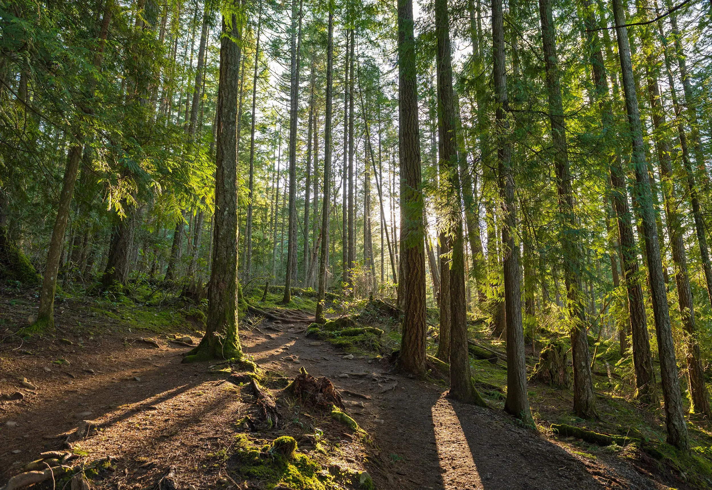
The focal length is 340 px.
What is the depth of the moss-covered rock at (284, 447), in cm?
316.0
